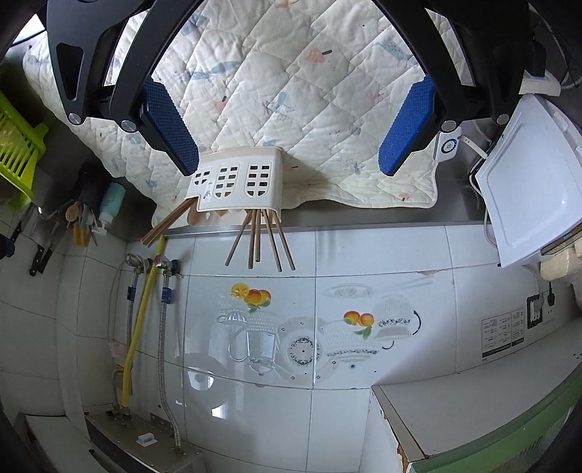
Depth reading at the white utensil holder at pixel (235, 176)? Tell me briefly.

The camera is 0.402 m from the white utensil holder at pixel (235, 176).

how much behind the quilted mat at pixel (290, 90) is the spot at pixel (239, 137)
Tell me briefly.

It's 0.100 m farther away.

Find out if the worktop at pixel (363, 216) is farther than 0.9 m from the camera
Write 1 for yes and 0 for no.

0

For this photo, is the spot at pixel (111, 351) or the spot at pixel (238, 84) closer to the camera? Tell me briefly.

The spot at pixel (238, 84), by the look of it.

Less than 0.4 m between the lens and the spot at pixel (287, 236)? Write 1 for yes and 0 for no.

0

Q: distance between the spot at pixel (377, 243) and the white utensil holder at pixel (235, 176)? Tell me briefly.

That's roughly 0.339 m.

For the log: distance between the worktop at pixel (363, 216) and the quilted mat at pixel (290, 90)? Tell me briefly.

About 0.312 m apart.

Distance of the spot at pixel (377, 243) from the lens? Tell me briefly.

0.485 m, roughly.

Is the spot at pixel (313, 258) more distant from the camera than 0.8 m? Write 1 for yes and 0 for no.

0

